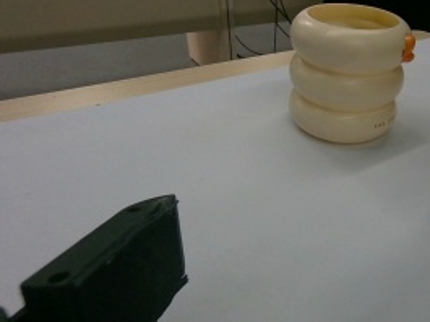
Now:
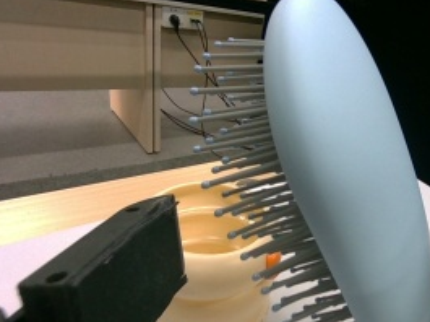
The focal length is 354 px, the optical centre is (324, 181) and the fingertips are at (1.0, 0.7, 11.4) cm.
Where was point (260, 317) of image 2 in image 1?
[396, 109]
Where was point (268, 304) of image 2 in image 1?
[400, 99]
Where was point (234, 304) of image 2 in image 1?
[377, 83]
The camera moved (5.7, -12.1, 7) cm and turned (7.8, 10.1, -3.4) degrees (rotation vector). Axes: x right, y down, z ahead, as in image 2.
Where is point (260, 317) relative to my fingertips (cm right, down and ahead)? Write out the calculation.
In image 1: (396, 109)
Lens distortion: small
Without the rotation = (396, 109) rotated by (-7.8, -10.1, 3.4) degrees = (334, 162)
Disparity in y = 162 - 317 = -155 px
Pixels from centre = 162 - 181 = -19 px
Depth = (focal length * move down - pixels from centre * move ahead) / disparity = (354 * (-12.1) - (-19) * 7) / (-155) = (-4283.4 - (-133)) / (-155) = -4150.4 / (-155) = 26.8 cm
Right of the camera = (x - centre x) * depth / focal length = (260 - 324) * 26.8 / 354 = -4.8 cm
Down from the camera = (y - centre y) * depth / focal length = (317 - 181) * 26.8 / 354 = 10.3 cm
Offset = (right, down, depth) - fingertips = (-4.8, 10.3, 26.8) - (1.0, 0.7, 11.4) = (-5.8, 9.6, 15.4) cm
Would the fingertips close on that exact spot? no
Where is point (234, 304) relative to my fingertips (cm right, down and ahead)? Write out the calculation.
In image 1: (377, 83)
Lens distortion: small
Without the rotation = (377, 83) rotated by (-7.8, -10.1, 3.4) degrees = (318, 136)
Disparity in y = 136 - 304 = -168 px
Pixels from centre = 136 - 181 = -45 px
Depth = (focal length * move down - pixels from centre * move ahead) / disparity = (354 * (-12.1) - (-45) * 7) / (-168) = (-4283.4 - (-315)) / (-168) = -3968.4 / (-168) = 23.6 cm
Right of the camera = (x - centre x) * depth / focal length = (234 - 324) * 23.6 / 354 = -6.0 cm
Down from the camera = (y - centre y) * depth / focal length = (304 - 181) * 23.6 / 354 = 8.2 cm
Offset = (right, down, depth) - fingertips = (-6.0, 8.2, 23.6) - (1.0, 0.7, 11.4) = (-7.0, 7.5, 12.2) cm
Would the fingertips close on that exact spot? no
